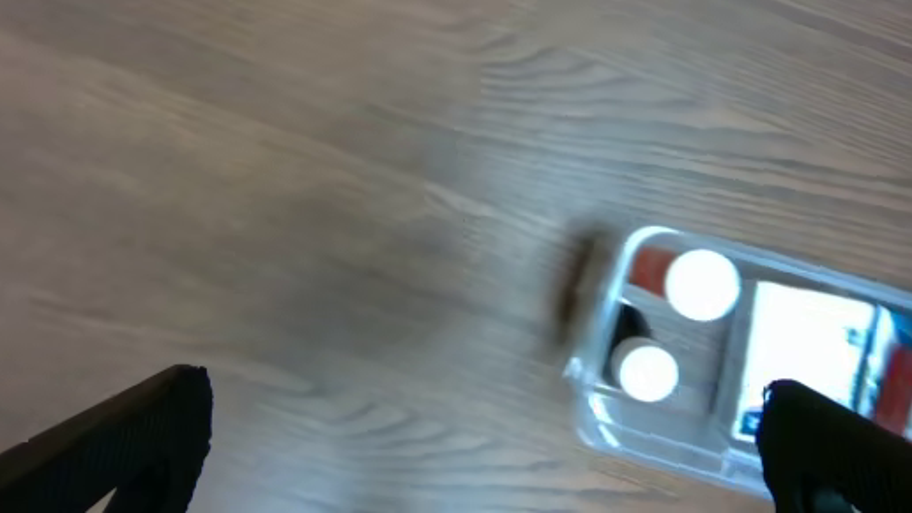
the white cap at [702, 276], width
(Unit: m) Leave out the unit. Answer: 0.037
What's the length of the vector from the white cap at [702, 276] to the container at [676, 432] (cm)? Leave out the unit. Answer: 19.8
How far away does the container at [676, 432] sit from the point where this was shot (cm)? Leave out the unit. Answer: 42.2
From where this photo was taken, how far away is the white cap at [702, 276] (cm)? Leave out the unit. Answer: 28.1
